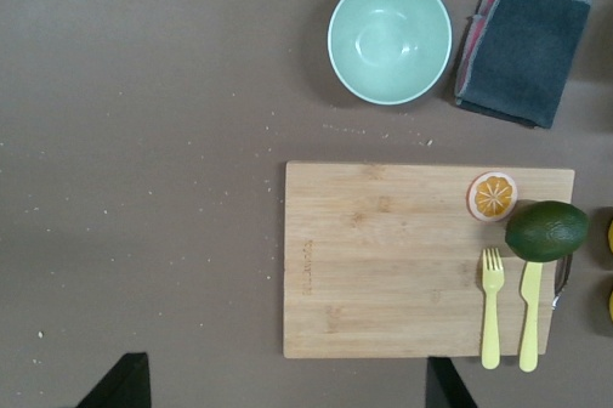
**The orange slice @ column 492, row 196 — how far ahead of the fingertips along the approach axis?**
14.4 inches

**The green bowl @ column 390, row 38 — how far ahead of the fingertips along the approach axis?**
13.6 inches

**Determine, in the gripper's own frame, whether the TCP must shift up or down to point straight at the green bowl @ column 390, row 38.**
up

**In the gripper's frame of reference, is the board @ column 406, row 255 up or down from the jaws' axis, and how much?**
down by 2.1 inches

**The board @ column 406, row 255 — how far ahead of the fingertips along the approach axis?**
14.7 inches

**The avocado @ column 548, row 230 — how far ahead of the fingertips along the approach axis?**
12.5 inches

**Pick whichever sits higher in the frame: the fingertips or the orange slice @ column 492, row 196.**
the orange slice @ column 492, row 196

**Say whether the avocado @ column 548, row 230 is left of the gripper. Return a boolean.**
false

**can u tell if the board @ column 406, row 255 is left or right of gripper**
right

